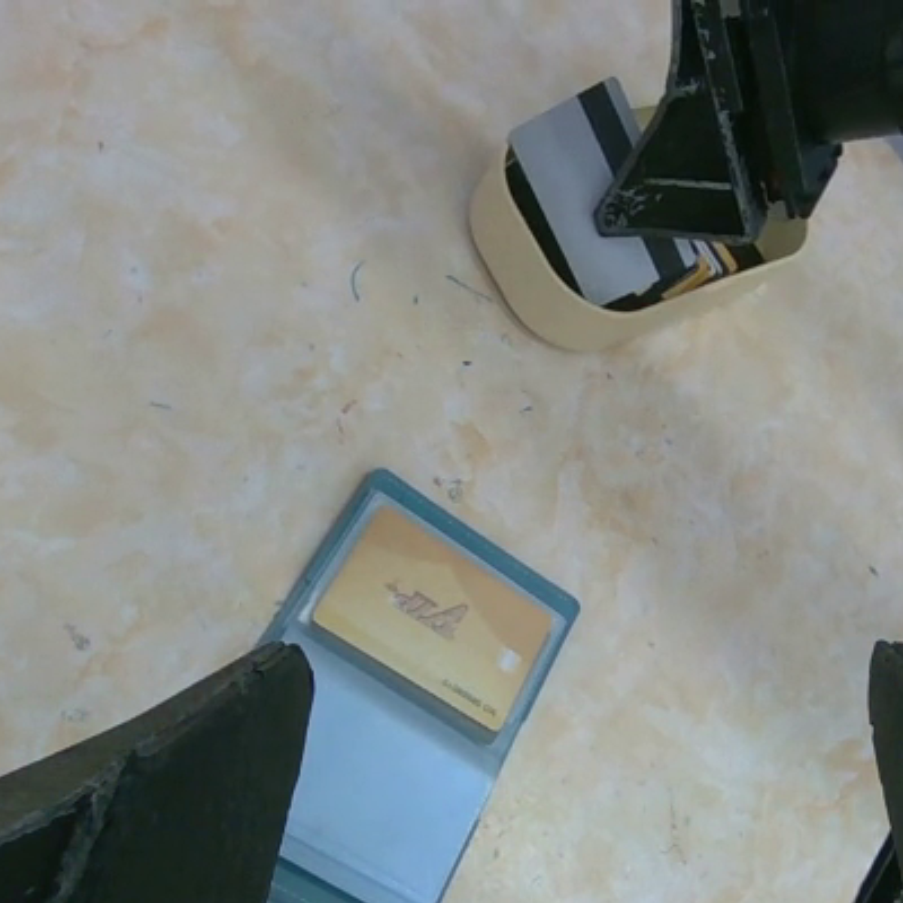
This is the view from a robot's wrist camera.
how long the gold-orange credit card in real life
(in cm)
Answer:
8.6 centimeters
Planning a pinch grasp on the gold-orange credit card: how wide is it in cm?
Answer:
5.4 centimeters
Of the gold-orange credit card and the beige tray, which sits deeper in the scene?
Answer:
the beige tray
